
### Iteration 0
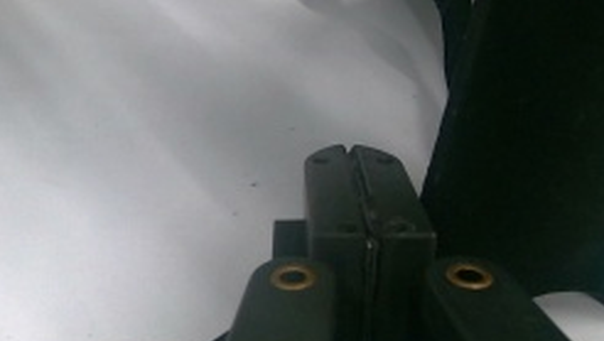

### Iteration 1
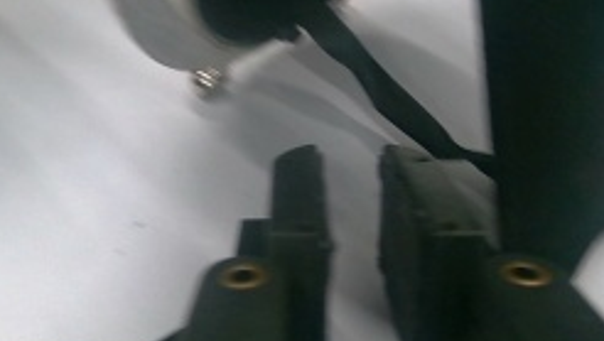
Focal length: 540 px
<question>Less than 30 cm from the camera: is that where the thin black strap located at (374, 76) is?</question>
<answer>Yep.</answer>
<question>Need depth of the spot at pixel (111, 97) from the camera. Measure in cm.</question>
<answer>17.0</answer>
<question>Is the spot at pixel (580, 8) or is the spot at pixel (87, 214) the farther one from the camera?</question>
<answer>spot at pixel (87, 214)</answer>
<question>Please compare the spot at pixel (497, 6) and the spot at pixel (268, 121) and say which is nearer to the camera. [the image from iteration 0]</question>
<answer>spot at pixel (497, 6)</answer>
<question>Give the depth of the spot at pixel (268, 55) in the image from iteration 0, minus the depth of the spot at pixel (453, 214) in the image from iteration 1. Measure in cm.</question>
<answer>7.5</answer>
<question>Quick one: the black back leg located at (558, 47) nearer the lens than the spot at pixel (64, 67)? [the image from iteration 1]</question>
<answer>Yep.</answer>
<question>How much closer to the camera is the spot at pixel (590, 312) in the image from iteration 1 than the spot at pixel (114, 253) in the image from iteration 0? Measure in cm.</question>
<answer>5.8</answer>
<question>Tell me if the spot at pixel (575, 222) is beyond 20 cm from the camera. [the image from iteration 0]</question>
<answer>Nope.</answer>
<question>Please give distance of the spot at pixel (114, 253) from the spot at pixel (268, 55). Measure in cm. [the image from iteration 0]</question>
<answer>7.0</answer>
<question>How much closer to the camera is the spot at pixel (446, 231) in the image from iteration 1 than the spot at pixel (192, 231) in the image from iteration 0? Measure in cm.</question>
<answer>4.9</answer>
